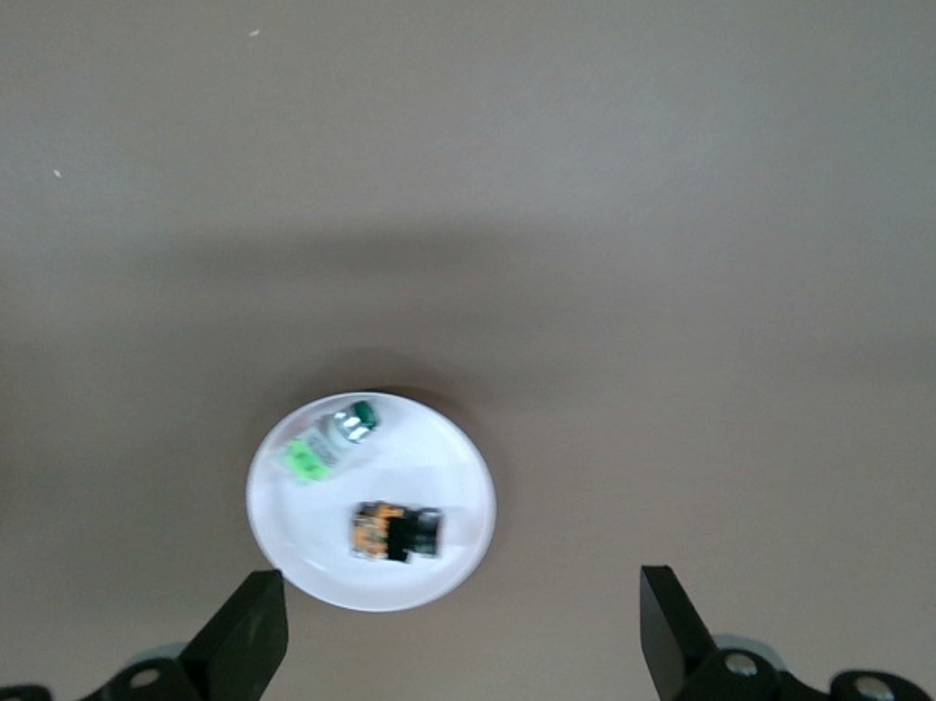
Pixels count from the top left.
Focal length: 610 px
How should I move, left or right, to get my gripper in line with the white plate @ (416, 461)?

Left.

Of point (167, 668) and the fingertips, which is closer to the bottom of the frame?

Point (167, 668).

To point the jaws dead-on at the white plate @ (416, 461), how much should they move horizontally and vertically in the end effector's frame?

Left by 0.052 meters and down by 0.054 meters.

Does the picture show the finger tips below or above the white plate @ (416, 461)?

Below.

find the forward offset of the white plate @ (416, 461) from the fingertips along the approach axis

0.297 meters.

